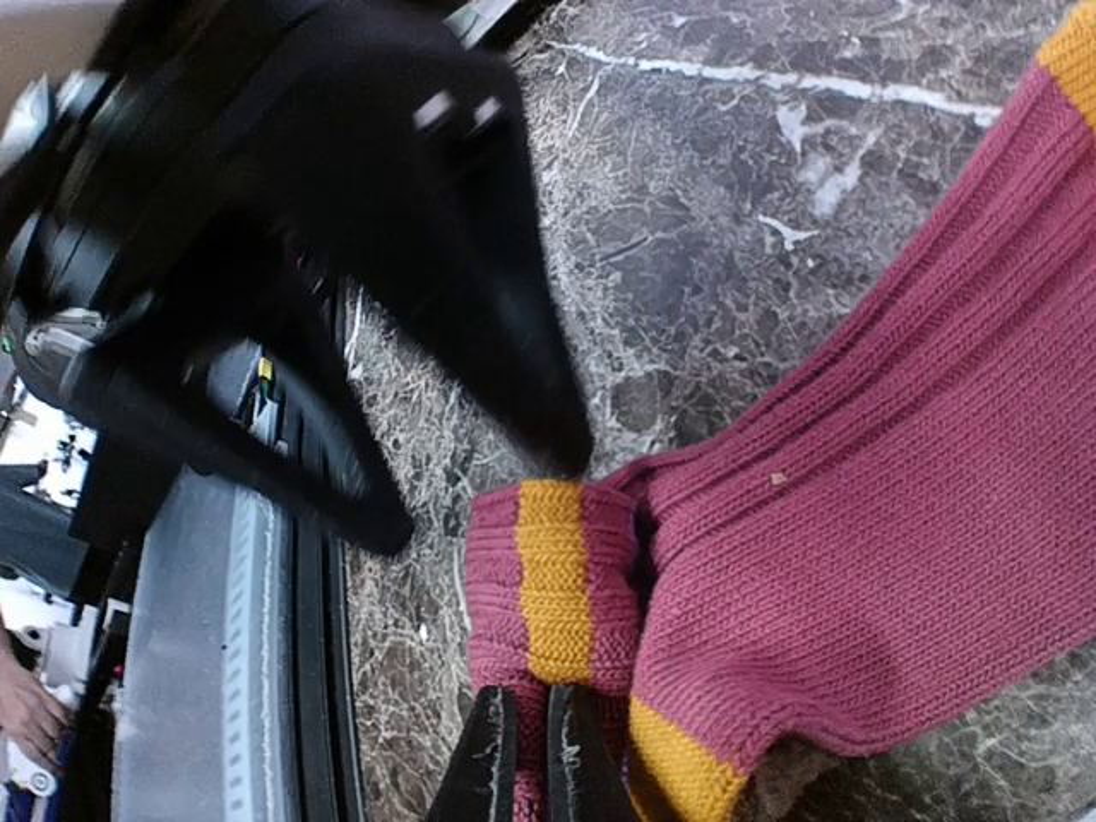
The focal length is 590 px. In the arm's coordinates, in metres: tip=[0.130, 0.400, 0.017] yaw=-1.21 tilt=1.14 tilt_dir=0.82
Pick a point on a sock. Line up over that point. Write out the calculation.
Sock: at (874, 557)
Spot straight below the gripper: (534, 710)
Error right in the picture ~ 0.058 m
Error up in the picture ~ 0.018 m
Picture right, in the arm's axes = (cos(yaw), sin(yaw)) = (cos(-1.21), sin(-1.21)) = (0.353, -0.936)
Picture up, in the arm's axes = (-sin(yaw), cos(yaw)) = (0.936, 0.353)
Move = error right * picture right + error up * picture up = 0.058 * (0.353, -0.936) + 0.018 * (0.936, 0.353) = (0.037, -0.048) m
New position = tip + move = (0.130, 0.400) + (0.037, -0.048) = (0.167, 0.352) m
Length of the move = sqrt(0.037**2 + (-0.048)**2) = 0.061 m
Lined up already (within 0.02 m)? 0.061 >= 0.02, so no
